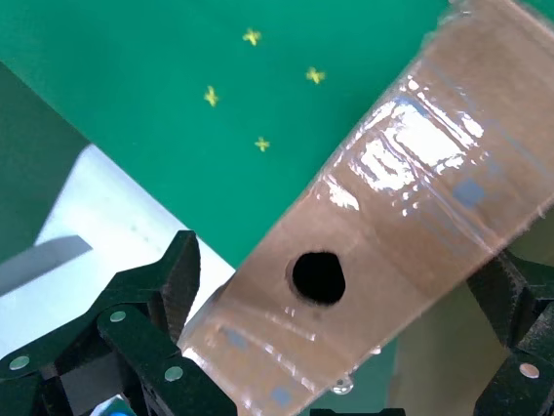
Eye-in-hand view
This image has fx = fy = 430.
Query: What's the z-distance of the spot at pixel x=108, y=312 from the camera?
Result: About 105 mm from the camera.
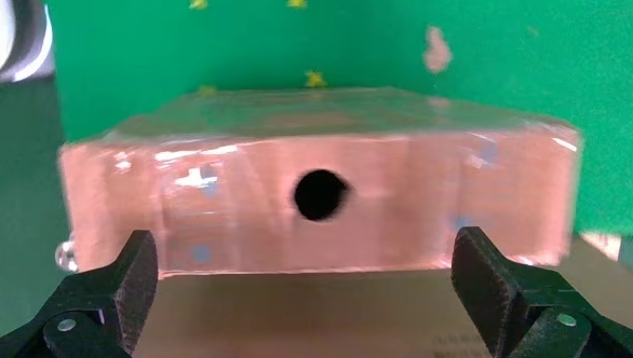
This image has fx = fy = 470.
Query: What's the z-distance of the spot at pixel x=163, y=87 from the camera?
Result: About 372 mm from the camera.
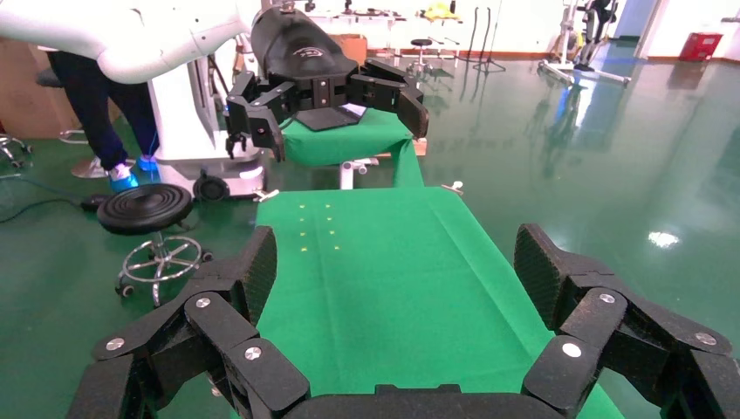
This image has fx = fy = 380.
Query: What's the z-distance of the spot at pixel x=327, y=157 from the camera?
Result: About 1503 mm from the camera.
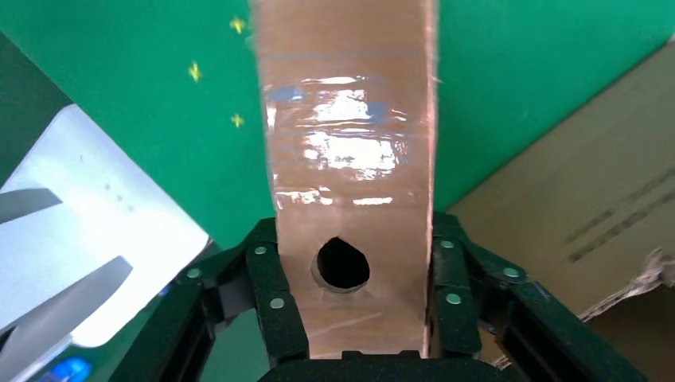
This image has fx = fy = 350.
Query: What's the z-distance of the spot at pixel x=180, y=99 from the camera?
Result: About 353 mm from the camera.
